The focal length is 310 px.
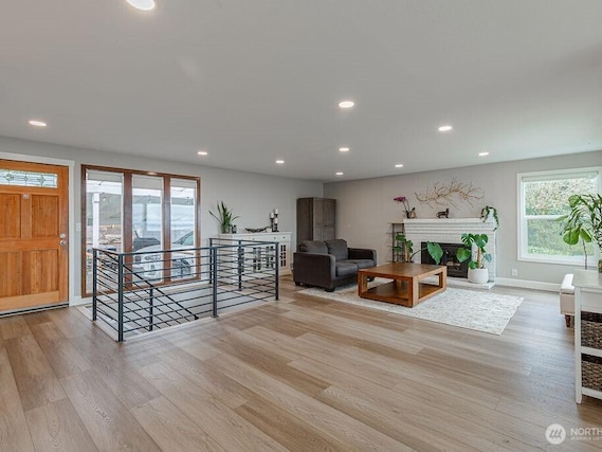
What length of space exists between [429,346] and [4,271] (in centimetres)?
541

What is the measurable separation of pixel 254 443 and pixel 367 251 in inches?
203

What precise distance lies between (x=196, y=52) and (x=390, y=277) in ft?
12.2

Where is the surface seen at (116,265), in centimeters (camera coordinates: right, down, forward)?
(-211, 45, 368)

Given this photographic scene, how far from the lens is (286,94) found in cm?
285

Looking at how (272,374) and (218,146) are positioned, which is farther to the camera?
(218,146)

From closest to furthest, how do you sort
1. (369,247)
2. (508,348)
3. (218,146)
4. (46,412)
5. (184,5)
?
(184,5)
(46,412)
(508,348)
(218,146)
(369,247)

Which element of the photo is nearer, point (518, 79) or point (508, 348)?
point (518, 79)

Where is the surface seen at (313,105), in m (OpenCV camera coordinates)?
(0.13, -1.19, 3.10)

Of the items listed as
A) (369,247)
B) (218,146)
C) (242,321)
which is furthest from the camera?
(369,247)

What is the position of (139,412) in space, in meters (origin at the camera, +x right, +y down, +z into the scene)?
(-1.06, 1.23, 2.11)

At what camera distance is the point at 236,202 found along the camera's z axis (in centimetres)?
697

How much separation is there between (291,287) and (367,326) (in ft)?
8.06

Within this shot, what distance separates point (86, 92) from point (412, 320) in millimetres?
4198

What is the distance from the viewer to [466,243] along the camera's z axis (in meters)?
6.12

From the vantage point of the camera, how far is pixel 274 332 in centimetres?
354

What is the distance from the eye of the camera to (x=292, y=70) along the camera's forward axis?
7.82 ft

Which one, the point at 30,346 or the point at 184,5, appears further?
the point at 30,346

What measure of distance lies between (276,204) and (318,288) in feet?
9.41

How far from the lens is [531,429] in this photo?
1857 mm

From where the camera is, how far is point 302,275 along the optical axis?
590cm

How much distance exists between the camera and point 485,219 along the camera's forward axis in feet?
19.9

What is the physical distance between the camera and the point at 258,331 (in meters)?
3.58
